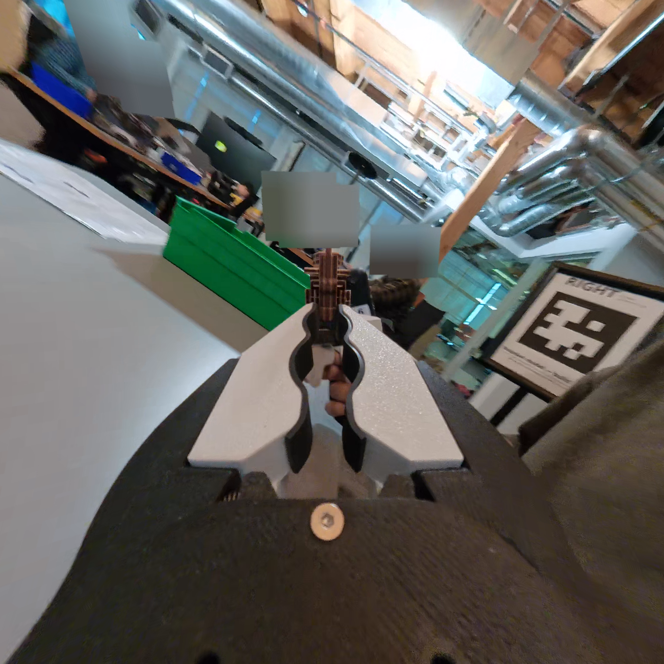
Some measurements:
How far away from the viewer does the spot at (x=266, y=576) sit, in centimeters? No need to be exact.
I'd estimate 4 cm.

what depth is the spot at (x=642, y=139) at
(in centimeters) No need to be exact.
Around 216 cm.

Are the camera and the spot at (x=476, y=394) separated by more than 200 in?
nope

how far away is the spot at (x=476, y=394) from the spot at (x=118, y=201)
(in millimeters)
My estimate is 3276 mm.

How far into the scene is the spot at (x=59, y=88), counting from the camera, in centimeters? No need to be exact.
Roughly 166 cm.

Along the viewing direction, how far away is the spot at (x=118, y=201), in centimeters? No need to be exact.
Around 59 cm.

